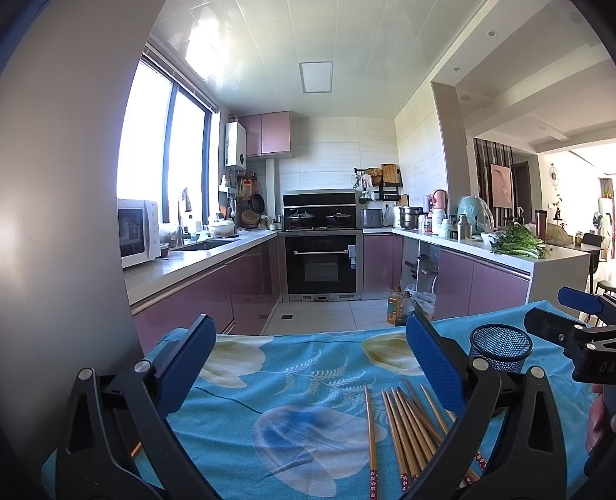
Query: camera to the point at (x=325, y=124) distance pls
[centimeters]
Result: 286.1
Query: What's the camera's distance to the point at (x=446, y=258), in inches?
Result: 51.8
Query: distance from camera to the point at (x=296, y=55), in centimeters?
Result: 146.8
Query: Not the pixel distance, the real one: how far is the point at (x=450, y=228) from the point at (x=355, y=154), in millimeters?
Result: 1881
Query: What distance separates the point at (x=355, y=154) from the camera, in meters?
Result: 2.904
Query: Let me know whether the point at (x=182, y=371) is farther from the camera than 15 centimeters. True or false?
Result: false
